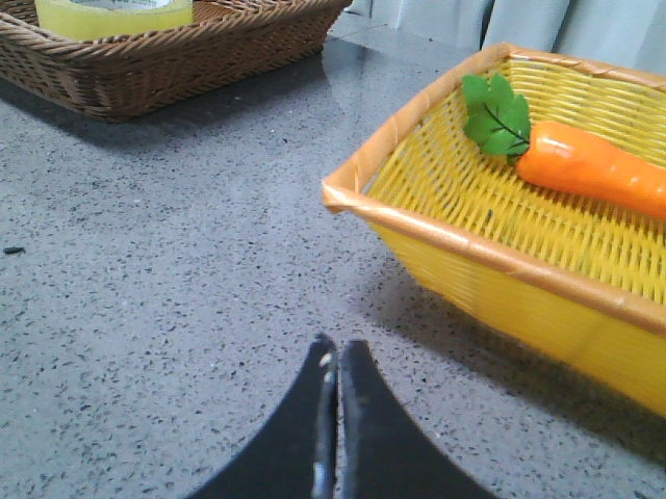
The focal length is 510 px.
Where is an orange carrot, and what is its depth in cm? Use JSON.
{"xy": [567, 158], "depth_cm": 31.4}
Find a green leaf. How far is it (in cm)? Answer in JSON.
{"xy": [497, 125], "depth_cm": 33.5}
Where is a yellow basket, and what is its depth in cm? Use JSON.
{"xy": [560, 270], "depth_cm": 16.8}
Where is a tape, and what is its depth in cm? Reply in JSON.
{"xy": [77, 20], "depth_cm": 35.0}
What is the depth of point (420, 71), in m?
0.54
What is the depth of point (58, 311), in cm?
21.8
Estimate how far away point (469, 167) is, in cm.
33.3
